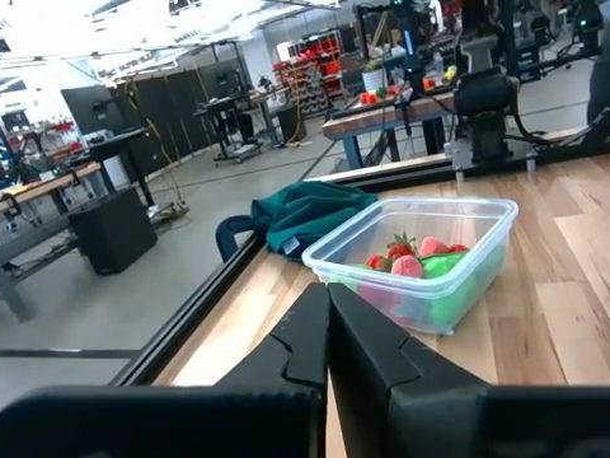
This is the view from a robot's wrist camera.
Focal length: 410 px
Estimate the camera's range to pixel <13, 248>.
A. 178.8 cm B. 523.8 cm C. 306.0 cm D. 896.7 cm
C
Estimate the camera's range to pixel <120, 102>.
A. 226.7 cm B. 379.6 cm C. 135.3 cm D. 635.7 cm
B
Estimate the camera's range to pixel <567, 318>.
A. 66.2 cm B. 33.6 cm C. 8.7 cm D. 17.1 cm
B
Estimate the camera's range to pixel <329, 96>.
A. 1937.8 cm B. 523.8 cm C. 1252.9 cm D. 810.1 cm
B
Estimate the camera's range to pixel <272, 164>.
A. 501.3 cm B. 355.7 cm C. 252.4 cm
A
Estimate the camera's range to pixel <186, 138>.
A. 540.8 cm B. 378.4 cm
A
